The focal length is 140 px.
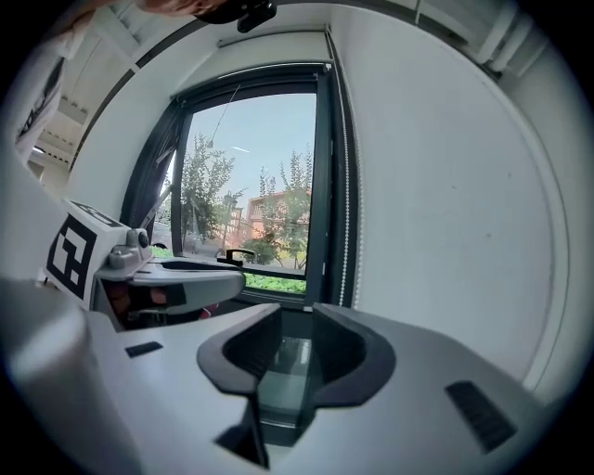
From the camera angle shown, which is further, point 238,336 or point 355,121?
point 355,121

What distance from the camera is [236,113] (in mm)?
482

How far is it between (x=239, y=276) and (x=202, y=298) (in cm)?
4.2

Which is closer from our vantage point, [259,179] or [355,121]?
[355,121]

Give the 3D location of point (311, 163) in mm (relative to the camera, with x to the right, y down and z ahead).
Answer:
(49, -252, 469)

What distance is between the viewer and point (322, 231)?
273 millimetres

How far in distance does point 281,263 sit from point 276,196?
25.2cm

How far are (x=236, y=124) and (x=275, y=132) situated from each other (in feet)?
0.633

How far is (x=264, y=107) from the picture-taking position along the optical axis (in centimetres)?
46.8

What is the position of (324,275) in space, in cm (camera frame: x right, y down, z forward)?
(5.2, 8.0, 26.5)

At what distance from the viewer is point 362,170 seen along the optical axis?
22.6 cm

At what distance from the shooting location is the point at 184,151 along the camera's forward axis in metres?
0.513

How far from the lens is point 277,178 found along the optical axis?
49.0 cm

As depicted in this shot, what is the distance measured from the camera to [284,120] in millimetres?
467

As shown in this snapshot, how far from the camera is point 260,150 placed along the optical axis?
0.487 m

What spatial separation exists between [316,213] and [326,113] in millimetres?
296

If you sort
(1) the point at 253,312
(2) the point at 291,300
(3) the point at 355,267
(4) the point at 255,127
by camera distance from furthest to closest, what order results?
1. (4) the point at 255,127
2. (2) the point at 291,300
3. (3) the point at 355,267
4. (1) the point at 253,312
